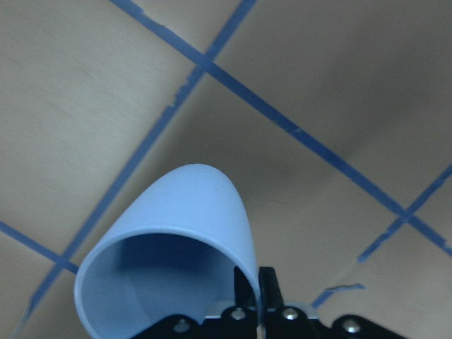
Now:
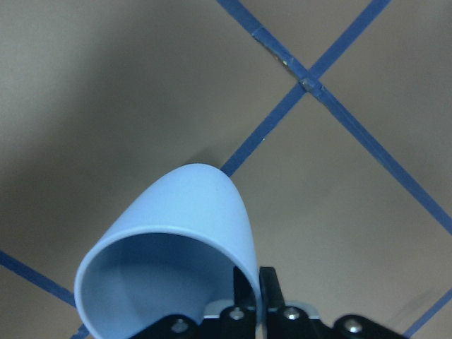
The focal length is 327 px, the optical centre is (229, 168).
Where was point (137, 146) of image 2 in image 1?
[383, 59]
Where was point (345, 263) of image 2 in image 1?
out of view
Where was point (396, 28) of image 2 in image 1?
out of view
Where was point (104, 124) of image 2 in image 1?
[362, 37]
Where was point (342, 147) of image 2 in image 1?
out of view
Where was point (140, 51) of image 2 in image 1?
out of view
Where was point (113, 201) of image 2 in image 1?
[352, 108]
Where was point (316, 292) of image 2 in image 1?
out of view
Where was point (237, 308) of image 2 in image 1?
on the gripper
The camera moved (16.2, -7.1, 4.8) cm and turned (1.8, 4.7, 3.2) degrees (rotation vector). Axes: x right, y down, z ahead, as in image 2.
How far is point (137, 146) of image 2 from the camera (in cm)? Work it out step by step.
Match in image 1: (383, 59)
Lens distortion: small
Without the rotation = (383, 59) rotated by (-1.8, -4.7, -3.2) degrees = (344, 66)
Disparity in x = 344 - 137 = 207 px
Pixels from centre = 344 - 229 = 115 px
Depth = (focal length * move right - pixels from centre * move ahead) / disparity = (327 * 16.2 - 115 * 4.8) / 207 = (5297.4 - 552) / 207 = 4745.4 / 207 = 22.9 cm
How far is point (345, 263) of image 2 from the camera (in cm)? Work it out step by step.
Match in image 1: out of view, so can't triangulate
Estimated depth: about 27.7 cm
